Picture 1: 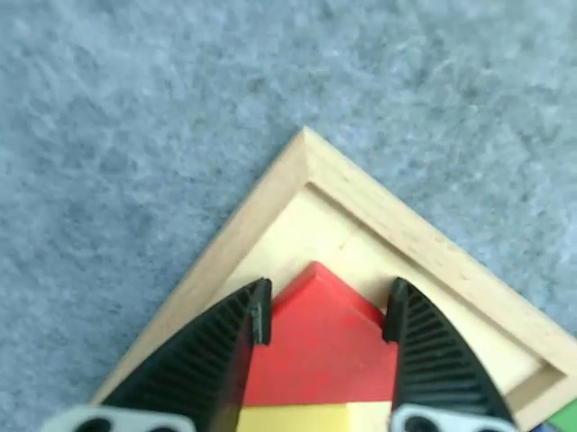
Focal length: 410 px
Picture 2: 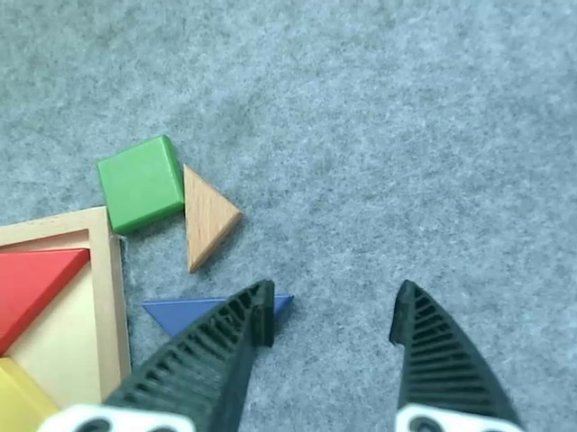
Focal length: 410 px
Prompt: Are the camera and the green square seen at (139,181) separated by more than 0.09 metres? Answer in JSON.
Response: {"estimate": true}

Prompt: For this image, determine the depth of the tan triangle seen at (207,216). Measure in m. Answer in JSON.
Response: {"estimate_m": 0.176}

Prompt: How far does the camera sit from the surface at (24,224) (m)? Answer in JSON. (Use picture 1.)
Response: {"estimate_m": 0.118}

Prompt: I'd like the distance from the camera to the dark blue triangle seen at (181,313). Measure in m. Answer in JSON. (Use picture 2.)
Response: {"estimate_m": 0.172}

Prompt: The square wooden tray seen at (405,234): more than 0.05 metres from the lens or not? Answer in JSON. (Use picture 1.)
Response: {"estimate": true}

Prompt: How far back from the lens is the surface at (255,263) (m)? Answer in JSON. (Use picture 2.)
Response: {"estimate_m": 0.179}

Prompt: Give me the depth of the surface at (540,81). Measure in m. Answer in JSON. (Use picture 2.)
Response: {"estimate_m": 0.169}

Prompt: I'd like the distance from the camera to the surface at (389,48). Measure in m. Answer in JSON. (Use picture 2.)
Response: {"estimate_m": 0.183}

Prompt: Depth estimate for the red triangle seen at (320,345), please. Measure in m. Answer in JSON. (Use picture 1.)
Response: {"estimate_m": 0.120}

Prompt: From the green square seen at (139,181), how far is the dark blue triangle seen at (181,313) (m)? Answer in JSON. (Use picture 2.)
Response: {"estimate_m": 0.062}

